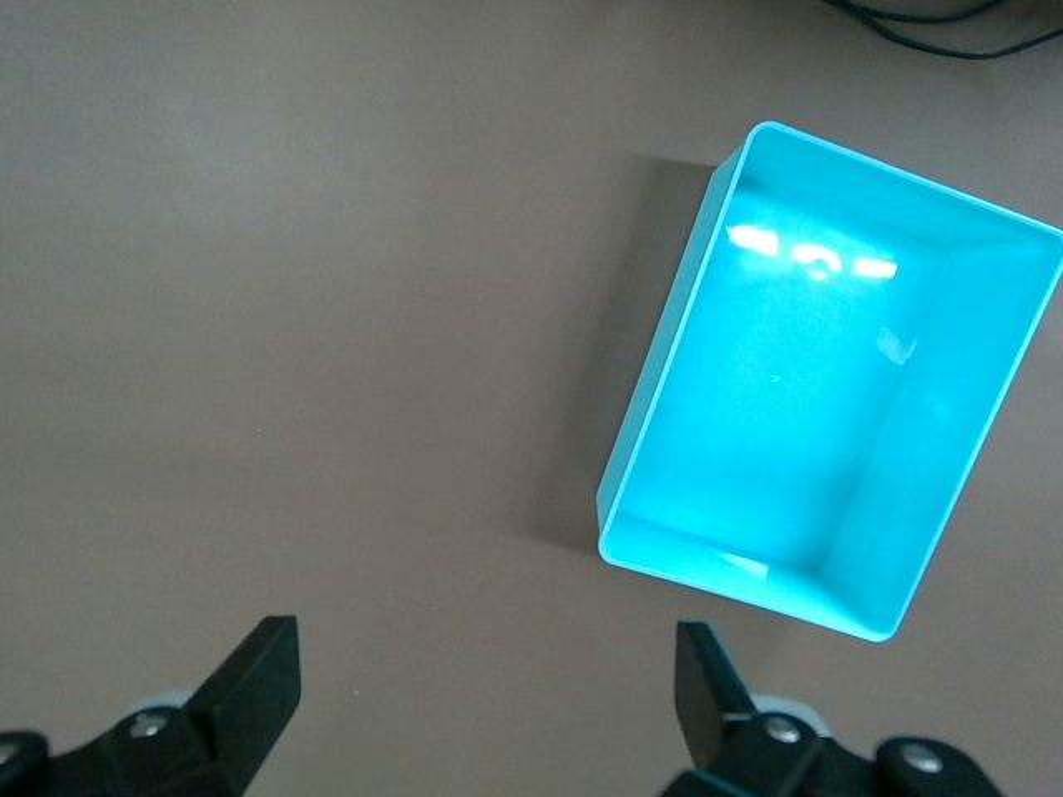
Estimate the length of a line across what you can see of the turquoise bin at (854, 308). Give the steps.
Physical size ≈ 31.8 cm
Edges: (742, 601), (905, 172)
Apparent size = √((905 - 742)² + (601 - 172)²) = 459 px
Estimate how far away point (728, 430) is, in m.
0.552
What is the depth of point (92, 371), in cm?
52.3
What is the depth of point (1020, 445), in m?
0.564
